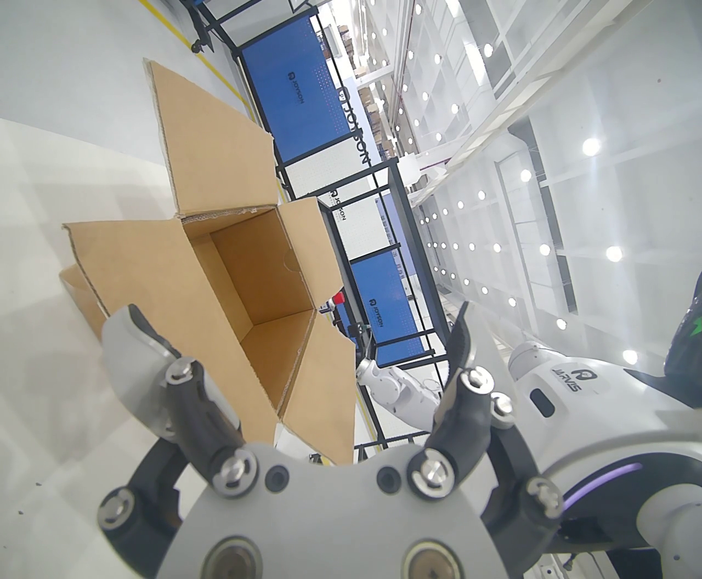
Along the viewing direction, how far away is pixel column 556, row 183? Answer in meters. Depth: 3.786m.
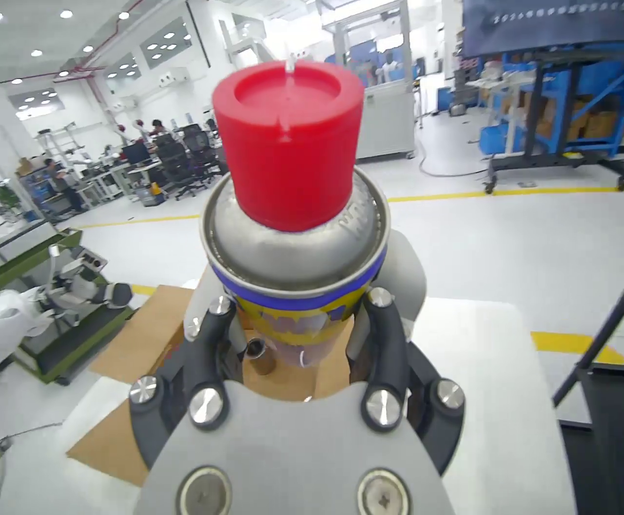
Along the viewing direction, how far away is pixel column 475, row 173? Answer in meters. Depth: 2.211m.
